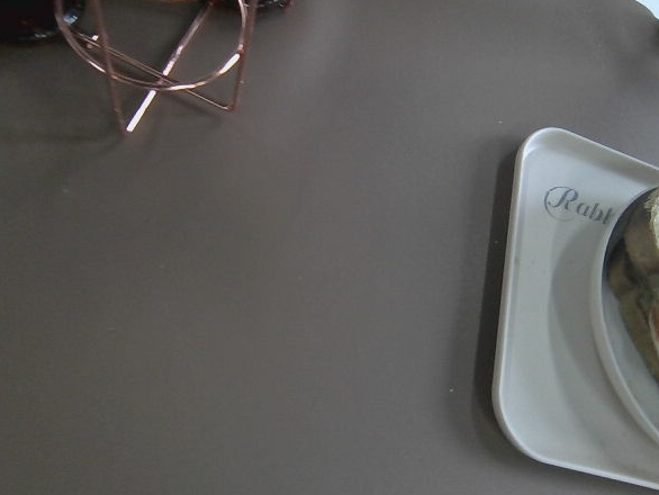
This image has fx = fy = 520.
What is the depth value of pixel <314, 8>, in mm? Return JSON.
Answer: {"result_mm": 348}
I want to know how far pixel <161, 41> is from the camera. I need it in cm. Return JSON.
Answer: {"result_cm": 31.1}
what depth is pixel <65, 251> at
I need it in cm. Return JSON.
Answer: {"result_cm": 26.5}
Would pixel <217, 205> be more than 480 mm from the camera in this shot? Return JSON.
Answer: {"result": false}
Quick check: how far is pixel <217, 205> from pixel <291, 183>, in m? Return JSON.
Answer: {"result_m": 0.046}
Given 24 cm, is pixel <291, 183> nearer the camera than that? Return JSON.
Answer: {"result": false}
